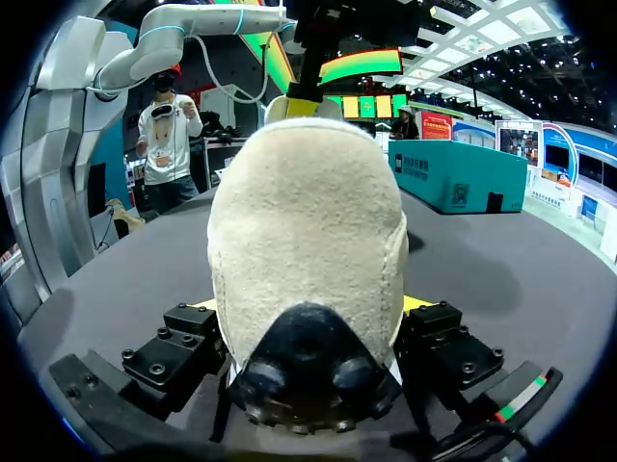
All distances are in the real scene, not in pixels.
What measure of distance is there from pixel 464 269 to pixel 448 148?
0.233 meters

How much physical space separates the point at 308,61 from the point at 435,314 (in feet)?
0.729

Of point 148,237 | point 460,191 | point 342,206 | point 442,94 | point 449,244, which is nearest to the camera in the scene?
point 342,206

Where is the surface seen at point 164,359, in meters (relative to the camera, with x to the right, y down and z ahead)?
(-0.048, 0.045, 0.041)

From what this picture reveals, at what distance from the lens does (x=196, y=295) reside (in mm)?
155

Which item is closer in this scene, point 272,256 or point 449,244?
point 272,256

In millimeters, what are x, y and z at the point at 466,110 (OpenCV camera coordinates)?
(5441, -3958, 4916)

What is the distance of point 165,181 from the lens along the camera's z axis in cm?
109.4

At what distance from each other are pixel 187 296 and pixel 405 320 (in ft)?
0.575

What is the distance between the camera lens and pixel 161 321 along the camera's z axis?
118 mm

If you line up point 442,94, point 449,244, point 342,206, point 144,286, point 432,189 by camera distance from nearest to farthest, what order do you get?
1. point 342,206
2. point 144,286
3. point 449,244
4. point 432,189
5. point 442,94

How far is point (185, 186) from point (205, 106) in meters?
4.091

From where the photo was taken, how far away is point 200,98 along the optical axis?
3791mm

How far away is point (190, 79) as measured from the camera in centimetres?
340.1

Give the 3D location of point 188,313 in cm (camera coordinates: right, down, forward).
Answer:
(-5.5, 4.1, 7.1)

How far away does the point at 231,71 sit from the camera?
3809 mm

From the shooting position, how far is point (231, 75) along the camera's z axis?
12.715 ft

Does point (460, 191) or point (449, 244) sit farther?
point (460, 191)

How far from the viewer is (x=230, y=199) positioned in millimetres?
59

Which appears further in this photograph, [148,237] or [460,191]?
[460,191]

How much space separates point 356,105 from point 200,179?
513.0cm

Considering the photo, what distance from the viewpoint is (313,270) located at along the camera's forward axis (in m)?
0.054
